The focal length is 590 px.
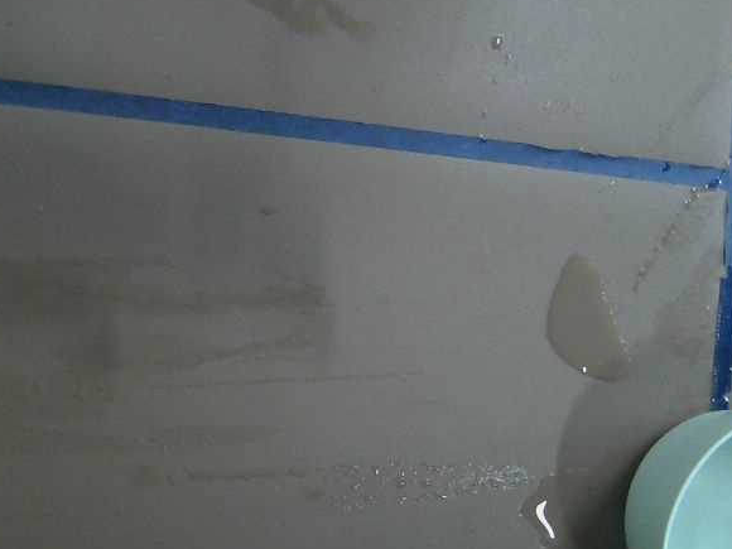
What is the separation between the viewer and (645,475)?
25.4cm

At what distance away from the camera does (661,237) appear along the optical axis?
271 millimetres

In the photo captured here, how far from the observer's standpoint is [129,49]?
236 mm

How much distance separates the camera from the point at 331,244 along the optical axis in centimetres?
24.8

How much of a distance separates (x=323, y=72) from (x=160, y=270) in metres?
0.106

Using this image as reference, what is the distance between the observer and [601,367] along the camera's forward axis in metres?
0.265

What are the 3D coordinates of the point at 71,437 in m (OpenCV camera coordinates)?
(-0.117, 0.065, 0.231)

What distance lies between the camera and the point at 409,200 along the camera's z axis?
0.253 meters

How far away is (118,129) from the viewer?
0.774 feet

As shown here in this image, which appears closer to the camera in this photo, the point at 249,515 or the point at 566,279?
the point at 249,515

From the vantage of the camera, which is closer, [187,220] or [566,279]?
[187,220]

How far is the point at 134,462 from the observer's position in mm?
234

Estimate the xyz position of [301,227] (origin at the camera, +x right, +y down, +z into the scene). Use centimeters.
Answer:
(-2.7, -2.0, 24.6)

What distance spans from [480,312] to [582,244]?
57 mm

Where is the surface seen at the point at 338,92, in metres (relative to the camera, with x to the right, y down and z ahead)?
(-0.011, -0.077, 0.249)

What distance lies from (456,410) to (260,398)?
8.4 cm

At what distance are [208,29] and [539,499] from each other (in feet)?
0.807

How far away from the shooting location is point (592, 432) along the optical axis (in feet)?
0.867

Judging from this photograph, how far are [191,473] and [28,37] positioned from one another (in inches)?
7.27

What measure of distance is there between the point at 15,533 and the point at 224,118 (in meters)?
0.184

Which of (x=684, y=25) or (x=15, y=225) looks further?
(x=684, y=25)
